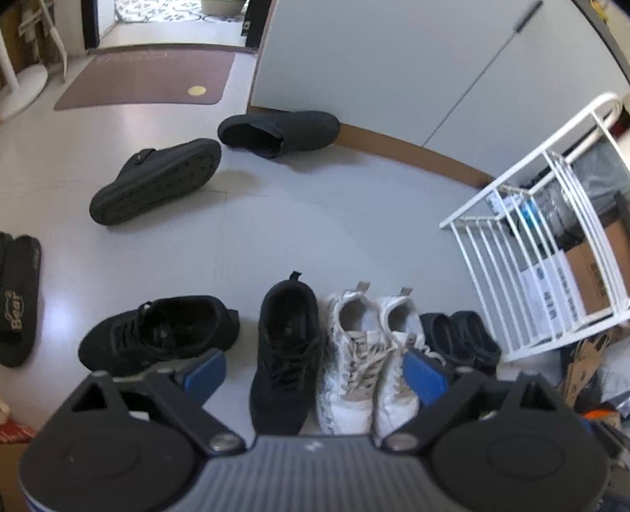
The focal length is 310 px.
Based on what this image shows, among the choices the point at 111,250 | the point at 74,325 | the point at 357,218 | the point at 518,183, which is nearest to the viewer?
the point at 74,325

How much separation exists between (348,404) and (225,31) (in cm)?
136.6

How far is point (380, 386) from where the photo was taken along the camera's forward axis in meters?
0.496

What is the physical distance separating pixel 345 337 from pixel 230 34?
1214 millimetres

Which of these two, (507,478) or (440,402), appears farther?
(440,402)

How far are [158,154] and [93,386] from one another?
0.551 metres

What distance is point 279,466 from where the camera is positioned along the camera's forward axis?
1.95 inches

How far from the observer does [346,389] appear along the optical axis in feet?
1.504

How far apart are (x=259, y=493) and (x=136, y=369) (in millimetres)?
470

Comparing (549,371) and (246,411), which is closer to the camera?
(246,411)

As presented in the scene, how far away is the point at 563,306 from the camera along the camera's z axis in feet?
2.245

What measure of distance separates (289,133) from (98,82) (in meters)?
0.731

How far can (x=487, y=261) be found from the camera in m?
0.810

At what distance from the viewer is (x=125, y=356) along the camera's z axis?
0.375 m

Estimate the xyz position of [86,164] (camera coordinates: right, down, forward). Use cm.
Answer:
(-55.7, -24.0, 55.8)

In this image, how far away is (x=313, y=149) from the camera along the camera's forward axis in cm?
72.4

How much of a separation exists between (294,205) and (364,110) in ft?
0.989

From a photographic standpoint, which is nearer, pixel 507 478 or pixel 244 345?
pixel 507 478

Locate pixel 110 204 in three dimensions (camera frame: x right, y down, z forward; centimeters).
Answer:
(-38.1, -10.5, 46.6)

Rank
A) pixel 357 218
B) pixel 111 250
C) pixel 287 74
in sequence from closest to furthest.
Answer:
pixel 111 250 → pixel 287 74 → pixel 357 218

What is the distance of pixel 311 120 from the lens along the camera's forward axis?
2.151 ft

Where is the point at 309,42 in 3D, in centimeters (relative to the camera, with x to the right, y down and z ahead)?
(-1.1, -44.3, 50.8)

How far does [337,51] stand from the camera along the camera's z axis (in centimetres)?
52.9
